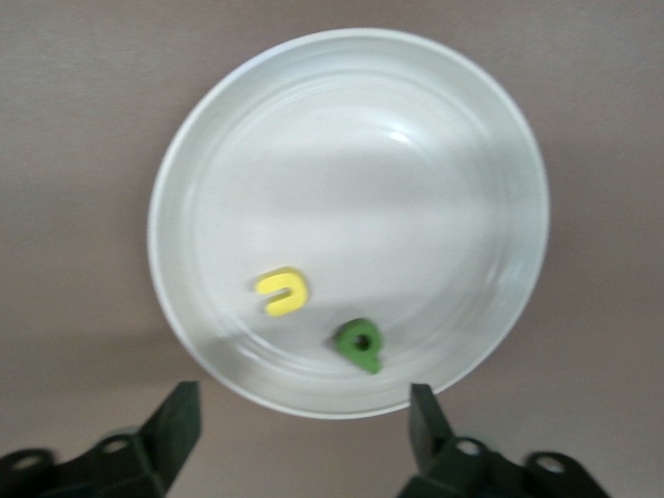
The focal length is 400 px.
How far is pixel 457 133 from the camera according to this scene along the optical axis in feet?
0.66

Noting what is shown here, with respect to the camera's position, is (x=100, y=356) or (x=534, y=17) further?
(x=100, y=356)

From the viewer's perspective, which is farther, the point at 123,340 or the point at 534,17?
the point at 123,340

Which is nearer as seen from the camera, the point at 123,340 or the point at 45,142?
the point at 45,142

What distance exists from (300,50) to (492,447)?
28.1 cm

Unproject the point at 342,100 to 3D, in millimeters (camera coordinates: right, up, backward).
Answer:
(4, 72, -192)

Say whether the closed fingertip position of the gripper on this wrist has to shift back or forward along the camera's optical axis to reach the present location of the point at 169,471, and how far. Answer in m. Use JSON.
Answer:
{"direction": "back", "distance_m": 0.041}

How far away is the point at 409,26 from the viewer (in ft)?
0.64

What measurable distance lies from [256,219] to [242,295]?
0.139 ft

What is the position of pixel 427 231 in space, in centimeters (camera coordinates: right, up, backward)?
(5.2, 1.0, -22.2)

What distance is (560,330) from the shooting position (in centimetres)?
26.1

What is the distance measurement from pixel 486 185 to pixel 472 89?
0.05 m

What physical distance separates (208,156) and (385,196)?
91 millimetres

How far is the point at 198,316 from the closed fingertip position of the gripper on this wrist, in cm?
7.5

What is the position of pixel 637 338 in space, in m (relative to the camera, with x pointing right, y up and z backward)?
(0.207, -0.060, -0.271)

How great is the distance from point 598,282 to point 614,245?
0.03m

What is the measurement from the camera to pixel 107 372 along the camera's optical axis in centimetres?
22.7

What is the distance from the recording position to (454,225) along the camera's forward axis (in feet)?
0.73

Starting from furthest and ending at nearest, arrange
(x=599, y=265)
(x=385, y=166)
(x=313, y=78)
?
(x=599, y=265) > (x=385, y=166) > (x=313, y=78)

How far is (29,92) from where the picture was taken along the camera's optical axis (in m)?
0.18

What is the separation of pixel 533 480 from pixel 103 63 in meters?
0.23

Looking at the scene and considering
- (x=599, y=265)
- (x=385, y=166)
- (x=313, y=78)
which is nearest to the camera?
(x=313, y=78)

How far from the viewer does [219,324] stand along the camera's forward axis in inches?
8.35

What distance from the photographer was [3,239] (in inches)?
7.81

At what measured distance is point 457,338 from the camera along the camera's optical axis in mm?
235

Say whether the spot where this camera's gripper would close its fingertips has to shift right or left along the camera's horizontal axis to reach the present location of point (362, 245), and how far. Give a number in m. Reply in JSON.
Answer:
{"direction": "right", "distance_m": 0.026}

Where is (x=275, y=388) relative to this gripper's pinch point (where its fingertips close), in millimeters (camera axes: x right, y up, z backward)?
(-22, -17, -59)
